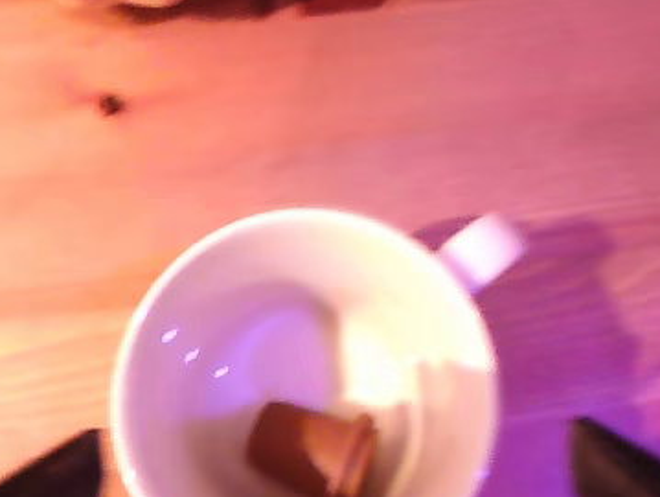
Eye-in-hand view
Q1. what depth is the white cup at (x=307, y=402) at
Answer in a sentence.
A1. As far as I can tell, the white cup at (x=307, y=402) is 25.1 centimeters from the camera.

Q2. Camera-wise, the surface at (x=653, y=306) or the surface at (x=407, y=280), which is closer? Answer in a sentence.
A2. Depth-wise, of the surface at (x=653, y=306) and the surface at (x=407, y=280), the nearer is the surface at (x=407, y=280).

Q3. please estimate depth for the surface at (x=372, y=345)
Answer in a sentence.
A3. The distance from the camera to the surface at (x=372, y=345) comes out to 25.3 centimeters.

Q4. How far away does the surface at (x=282, y=146) sit from the point where this was shot? Answer in a sentence.
A4. The surface at (x=282, y=146) is at a depth of 27.6 centimeters.

